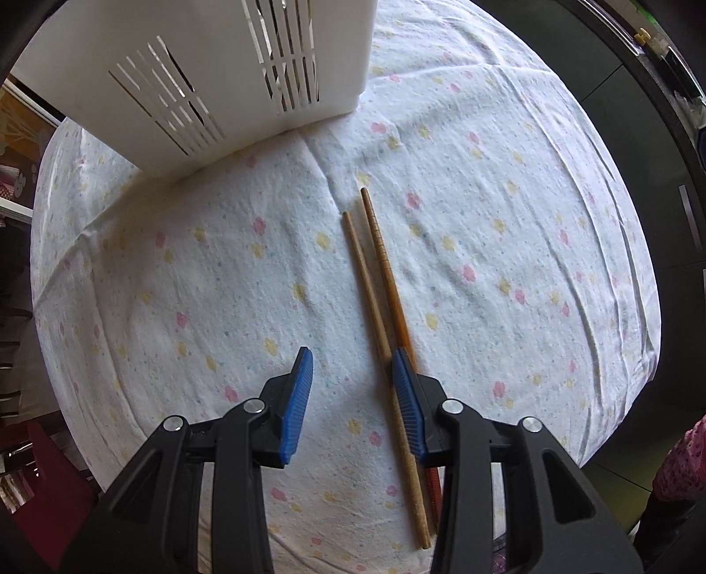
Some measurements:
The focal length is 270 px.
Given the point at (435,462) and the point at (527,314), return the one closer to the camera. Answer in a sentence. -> That's the point at (435,462).
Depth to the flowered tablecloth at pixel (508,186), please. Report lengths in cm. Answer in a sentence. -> The camera is 14.1 centimeters from the flowered tablecloth at pixel (508,186).
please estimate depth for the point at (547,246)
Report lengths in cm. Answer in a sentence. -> That's 13.9 centimeters.
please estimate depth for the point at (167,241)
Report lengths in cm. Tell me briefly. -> Somewhere near 13.0 centimeters.
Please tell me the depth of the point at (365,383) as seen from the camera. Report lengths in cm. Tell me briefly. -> Depth: 13.0 centimeters.
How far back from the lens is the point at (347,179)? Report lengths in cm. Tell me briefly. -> Looks like 13.6 centimeters.
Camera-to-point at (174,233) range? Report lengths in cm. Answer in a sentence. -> I'd estimate 13.1 centimeters.
